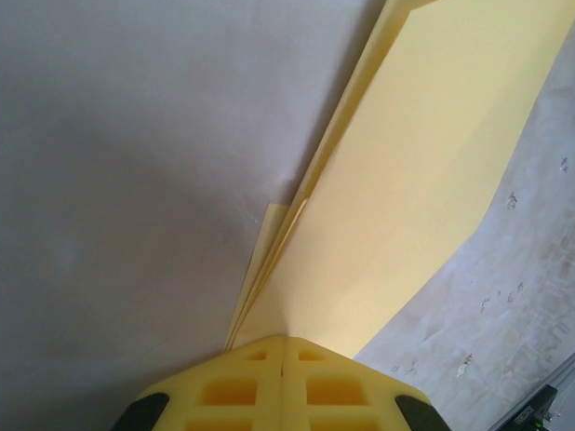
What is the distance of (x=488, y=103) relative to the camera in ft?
0.376

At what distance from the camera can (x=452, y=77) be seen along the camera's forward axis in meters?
0.098

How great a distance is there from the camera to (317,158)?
0.258ft

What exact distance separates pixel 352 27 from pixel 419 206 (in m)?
0.058

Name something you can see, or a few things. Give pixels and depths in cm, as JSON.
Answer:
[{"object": "paper", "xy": [424, 172], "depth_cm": 10.6}]

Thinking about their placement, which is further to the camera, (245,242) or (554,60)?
(554,60)

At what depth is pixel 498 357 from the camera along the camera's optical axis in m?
0.237

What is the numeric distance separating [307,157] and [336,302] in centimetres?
4.4

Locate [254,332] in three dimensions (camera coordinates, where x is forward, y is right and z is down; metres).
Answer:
(0.086, -0.008, 0.028)

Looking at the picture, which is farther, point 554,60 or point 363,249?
point 554,60

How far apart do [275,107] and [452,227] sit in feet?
0.296

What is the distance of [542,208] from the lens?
7.31 inches

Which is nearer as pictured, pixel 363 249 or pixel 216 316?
pixel 216 316

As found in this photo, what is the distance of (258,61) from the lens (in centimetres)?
6.3

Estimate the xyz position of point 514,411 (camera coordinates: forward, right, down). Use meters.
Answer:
(0.351, 0.219, 0.190)

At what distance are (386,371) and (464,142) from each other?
0.087 m

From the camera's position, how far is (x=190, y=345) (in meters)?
0.075

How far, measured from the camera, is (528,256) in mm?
198
